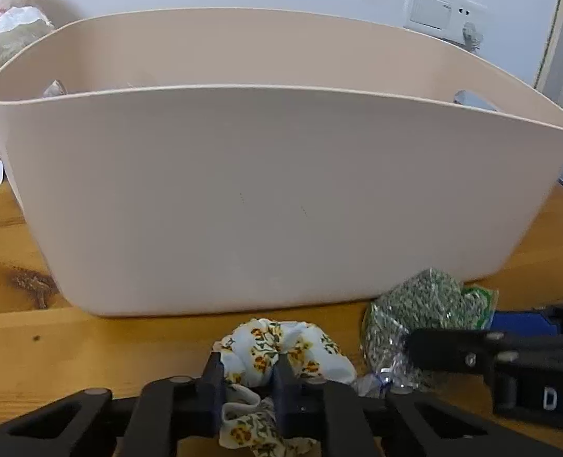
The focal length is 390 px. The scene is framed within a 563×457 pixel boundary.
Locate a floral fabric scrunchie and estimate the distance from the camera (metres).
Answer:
[280,347], 0.147 metres

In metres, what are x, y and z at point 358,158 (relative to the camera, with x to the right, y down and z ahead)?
(0.026, -0.024, 0.128)

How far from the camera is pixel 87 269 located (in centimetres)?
14.4

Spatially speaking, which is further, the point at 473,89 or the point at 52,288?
the point at 473,89

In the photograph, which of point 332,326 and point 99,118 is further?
point 332,326

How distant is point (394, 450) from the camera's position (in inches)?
3.08

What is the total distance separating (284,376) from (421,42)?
0.301 metres

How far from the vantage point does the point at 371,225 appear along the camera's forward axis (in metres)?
0.154

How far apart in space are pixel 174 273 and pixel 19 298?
104 mm

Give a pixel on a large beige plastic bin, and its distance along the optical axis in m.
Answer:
(275, 201), 0.135 m

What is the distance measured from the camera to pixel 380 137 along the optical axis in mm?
124

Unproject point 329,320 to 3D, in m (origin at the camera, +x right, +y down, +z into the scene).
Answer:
(0.024, 0.046, 0.191)

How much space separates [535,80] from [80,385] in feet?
3.158

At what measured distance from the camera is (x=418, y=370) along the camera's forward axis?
0.159 m

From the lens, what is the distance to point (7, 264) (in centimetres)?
19.3

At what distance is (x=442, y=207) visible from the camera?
15.6cm

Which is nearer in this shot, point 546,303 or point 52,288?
point 52,288

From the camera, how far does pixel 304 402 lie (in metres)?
0.098

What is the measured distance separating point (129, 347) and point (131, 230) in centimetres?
6.6
